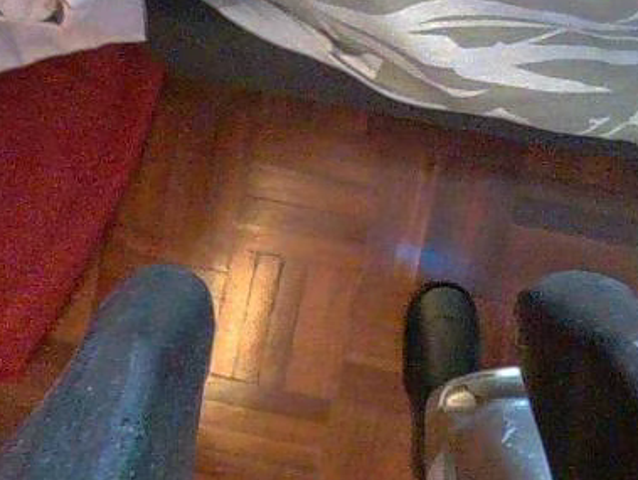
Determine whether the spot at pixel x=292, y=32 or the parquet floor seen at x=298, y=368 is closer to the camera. The closer one is the spot at pixel x=292, y=32.
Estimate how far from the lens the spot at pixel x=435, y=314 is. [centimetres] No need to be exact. Close to 62 cm.
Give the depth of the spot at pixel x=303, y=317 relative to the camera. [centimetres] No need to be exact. About 66 cm.
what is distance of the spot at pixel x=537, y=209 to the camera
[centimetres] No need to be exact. 63 cm from the camera.
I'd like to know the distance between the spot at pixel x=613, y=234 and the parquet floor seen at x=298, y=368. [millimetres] Somewhere around 324 mm.
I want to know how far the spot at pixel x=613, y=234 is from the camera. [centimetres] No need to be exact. Estimated at 63 cm.
